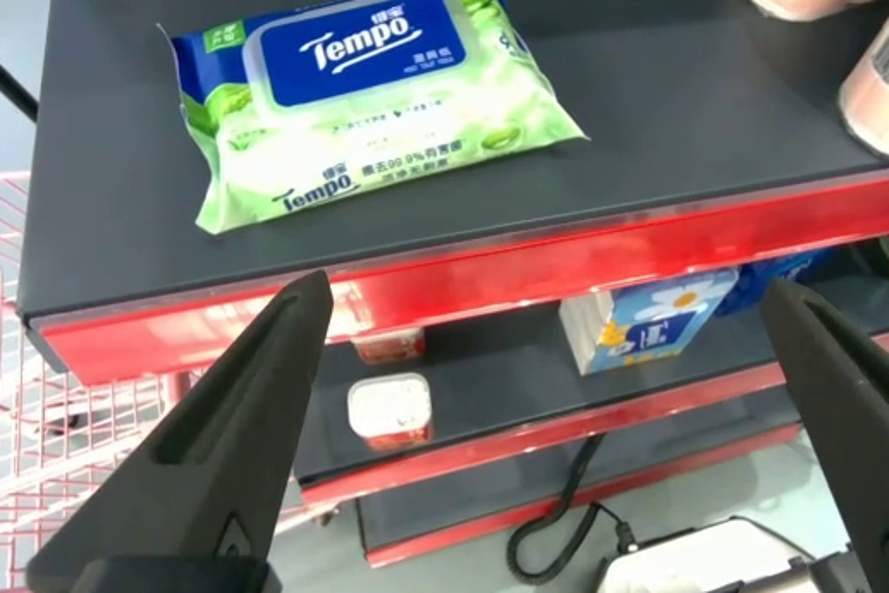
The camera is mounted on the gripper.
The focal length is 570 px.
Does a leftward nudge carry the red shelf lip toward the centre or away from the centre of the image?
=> away from the centre
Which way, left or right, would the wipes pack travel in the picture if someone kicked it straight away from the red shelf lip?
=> right
